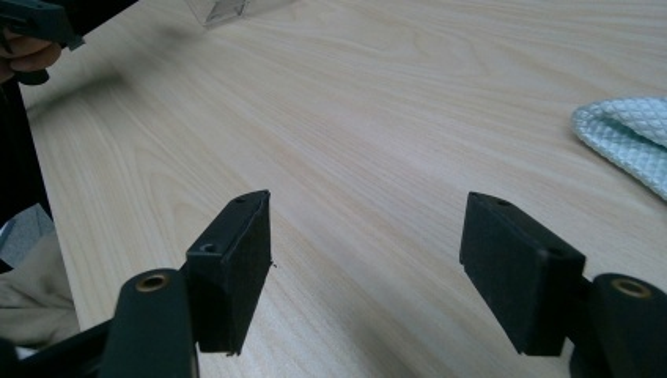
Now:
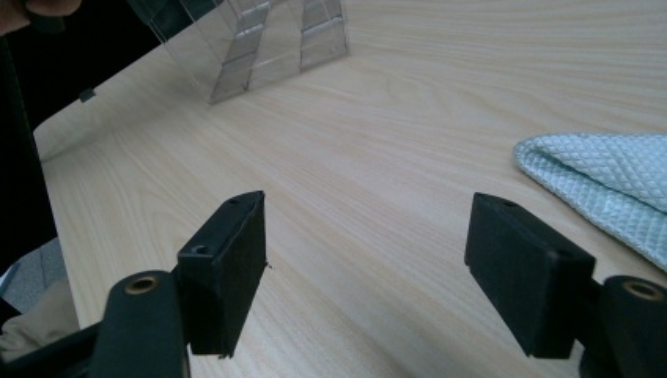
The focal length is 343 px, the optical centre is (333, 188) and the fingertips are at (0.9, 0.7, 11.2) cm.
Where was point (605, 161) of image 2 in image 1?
out of view
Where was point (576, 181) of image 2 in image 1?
[651, 155]
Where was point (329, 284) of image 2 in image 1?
[351, 261]
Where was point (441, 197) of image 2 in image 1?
[481, 168]
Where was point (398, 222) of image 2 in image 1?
[431, 195]
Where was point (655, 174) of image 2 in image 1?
out of view
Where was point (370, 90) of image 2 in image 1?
[394, 44]
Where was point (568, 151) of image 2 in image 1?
[647, 119]
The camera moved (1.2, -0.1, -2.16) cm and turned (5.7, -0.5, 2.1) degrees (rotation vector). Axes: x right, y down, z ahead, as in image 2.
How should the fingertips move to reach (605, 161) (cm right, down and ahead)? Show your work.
Same point in image 1: out of view, so can't triangulate
Estimated depth ≈ 13.3 cm
Right of the camera ≈ 10.7 cm
Down from the camera ≈ -1.1 cm
From the fingertips = (right, down, depth) - fingertips = (10.7, -1.1, 13.3) - (0.9, 0.7, 11.2) = (9.8, -1.8, 2.1) cm
Is that point where the fingertips would close? no
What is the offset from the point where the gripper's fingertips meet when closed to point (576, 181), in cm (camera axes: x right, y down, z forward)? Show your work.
Same point in image 1: (651, 155)
Lens distortion: small
Without the rotation = (651, 155) rotated by (-5.7, 0.5, -2.1) degrees = (654, 177)
Parallax in x = 654 - 576 = 78 px
Pixels from centre = 654 - 333 = 321 px
Depth = (focal length · move right - pixels from centre · move ahead) / parallax = (343 · 1.2 - 321 · (-2.16)) / 78 = (411.6 - (-693.36)) / 78 = 1104.96 / 78 = 14.2 cm
Right of the camera = (x - centre x) · depth / focal length = (576 - 333) · 14.2 / 343 = 10.1 cm
Down from the camera = (y - centre y) · depth / focal length = (181 - 188) · 14.2 / 343 = -0.3 cm
From the fingertips = (right, down, depth) - fingertips = (10.1, -0.3, 14.2) - (0.9, 0.7, 11.2) = (9.2, -1.0, 3.0) cm
Is that point where the fingertips would close? no
